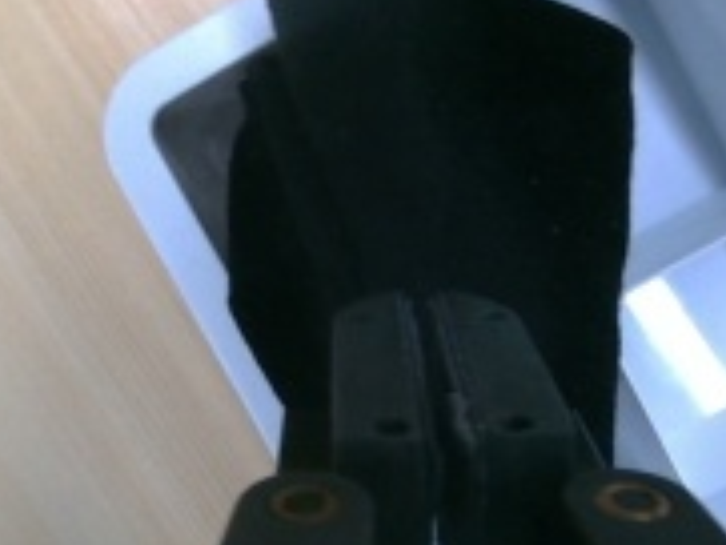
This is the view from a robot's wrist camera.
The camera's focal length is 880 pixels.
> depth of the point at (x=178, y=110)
16.2 centimetres
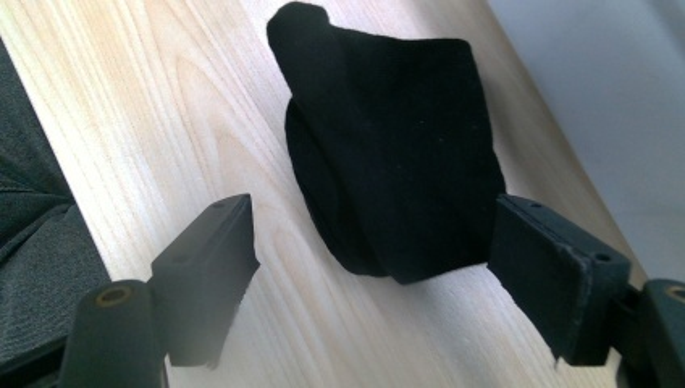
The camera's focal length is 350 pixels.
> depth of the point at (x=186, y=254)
6.9 centimetres
